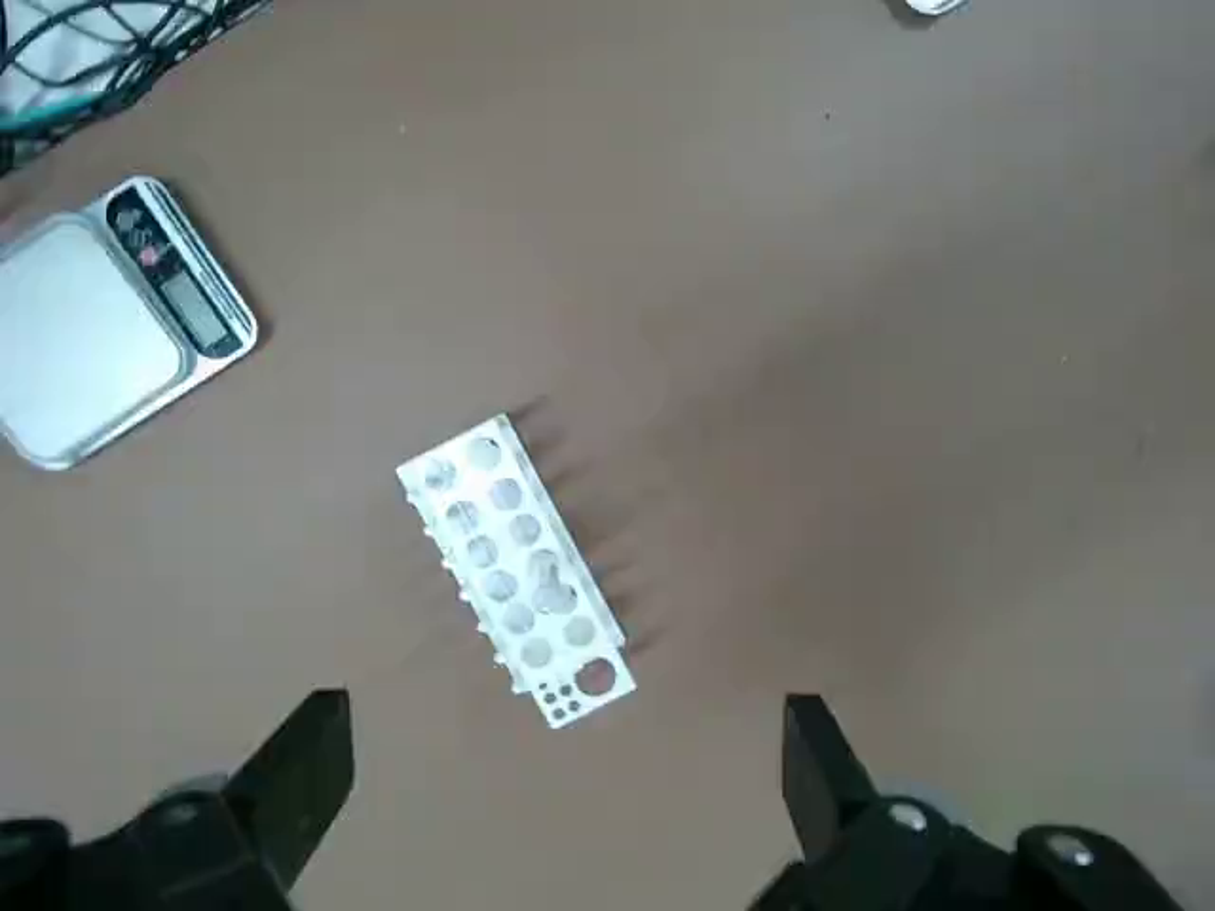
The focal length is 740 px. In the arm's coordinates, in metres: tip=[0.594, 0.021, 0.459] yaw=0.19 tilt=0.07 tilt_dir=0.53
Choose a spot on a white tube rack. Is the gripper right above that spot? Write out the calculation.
White tube rack: pixel (515, 572)
Going straight down, the gripper lands at: (571, 470)
Offset right in the image ≈ -0.040 m
Offset up in the image ≈ -0.061 m
Image right, in the arm's axes = (cos(yaw), sin(yaw)) = (cos(0.19), sin(0.19)) = (0.982, 0.189)
Image up, in the arm's axes = (-sin(yaw), cos(yaw)) = (-0.189, 0.982)
Move = offset right × image right + offset up × image up = -0.040 × (0.982, 0.189) + (-0.061) × (-0.189, 0.982) = (-0.028, -0.067) m
Goal = tip + move = (0.594, 0.021) + (-0.028, -0.067) = (0.566, -0.046) m
Length of the move = √((-0.028)² + (-0.067)²) = 0.073 m
Lined up (within 0.02 m)? 0.073 ≥ 0.02, so no
